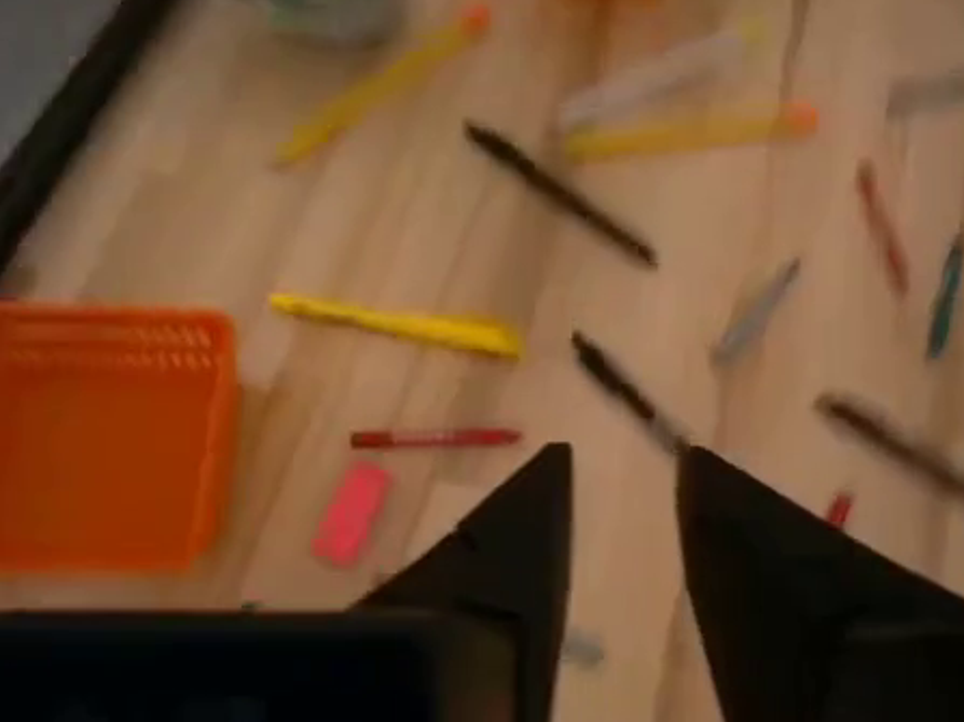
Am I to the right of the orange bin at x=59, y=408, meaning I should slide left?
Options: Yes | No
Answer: Yes
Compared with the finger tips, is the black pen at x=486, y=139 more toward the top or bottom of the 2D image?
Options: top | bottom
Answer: top
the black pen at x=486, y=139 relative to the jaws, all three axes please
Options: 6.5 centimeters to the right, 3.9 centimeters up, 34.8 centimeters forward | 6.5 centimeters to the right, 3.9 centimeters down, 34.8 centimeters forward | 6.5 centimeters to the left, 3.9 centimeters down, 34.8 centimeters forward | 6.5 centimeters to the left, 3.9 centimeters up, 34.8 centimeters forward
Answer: 6.5 centimeters to the left, 3.9 centimeters up, 34.8 centimeters forward
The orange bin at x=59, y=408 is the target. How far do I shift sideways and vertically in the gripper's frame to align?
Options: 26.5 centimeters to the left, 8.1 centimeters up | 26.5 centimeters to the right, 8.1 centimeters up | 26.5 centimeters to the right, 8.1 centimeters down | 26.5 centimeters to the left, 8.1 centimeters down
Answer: 26.5 centimeters to the left, 8.1 centimeters down
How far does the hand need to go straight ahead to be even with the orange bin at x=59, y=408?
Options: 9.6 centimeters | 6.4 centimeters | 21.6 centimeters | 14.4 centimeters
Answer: 21.6 centimeters
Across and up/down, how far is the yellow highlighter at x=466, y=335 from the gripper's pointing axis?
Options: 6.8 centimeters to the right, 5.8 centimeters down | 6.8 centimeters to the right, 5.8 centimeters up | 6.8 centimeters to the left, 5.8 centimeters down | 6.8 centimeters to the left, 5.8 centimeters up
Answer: 6.8 centimeters to the left, 5.8 centimeters down
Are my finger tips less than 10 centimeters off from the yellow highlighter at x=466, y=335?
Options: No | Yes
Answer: No
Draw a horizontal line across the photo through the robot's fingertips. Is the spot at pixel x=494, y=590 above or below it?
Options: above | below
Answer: below
